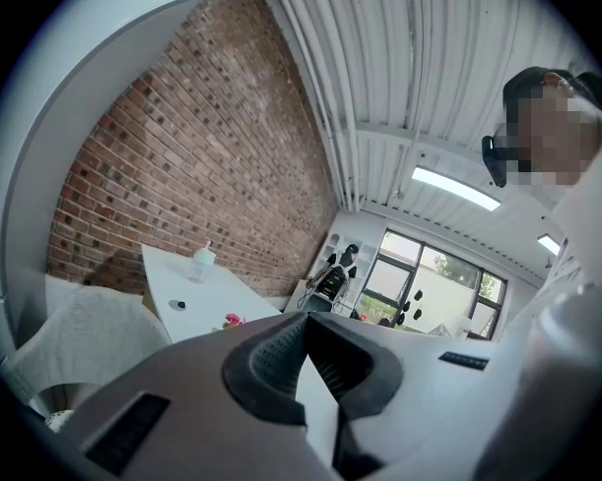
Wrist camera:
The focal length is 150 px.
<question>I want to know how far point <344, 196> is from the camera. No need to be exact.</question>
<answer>Approximately 2.81m.</answer>
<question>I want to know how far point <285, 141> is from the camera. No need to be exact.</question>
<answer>Approximately 1.25m.</answer>
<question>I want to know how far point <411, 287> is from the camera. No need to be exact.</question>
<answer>Approximately 2.64m.</answer>
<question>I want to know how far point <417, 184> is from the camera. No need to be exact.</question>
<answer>Approximately 1.95m.</answer>
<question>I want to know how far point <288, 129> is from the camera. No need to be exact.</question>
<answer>Approximately 1.20m.</answer>
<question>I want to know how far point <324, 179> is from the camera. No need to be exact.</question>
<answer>Approximately 2.19m.</answer>
